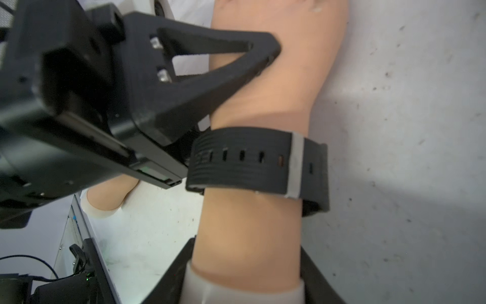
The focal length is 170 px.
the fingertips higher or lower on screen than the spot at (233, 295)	higher
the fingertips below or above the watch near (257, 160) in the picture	below
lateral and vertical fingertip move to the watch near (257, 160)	right 0.006 m, up 0.056 m
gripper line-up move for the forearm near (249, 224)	right 0.003 m, up 0.036 m
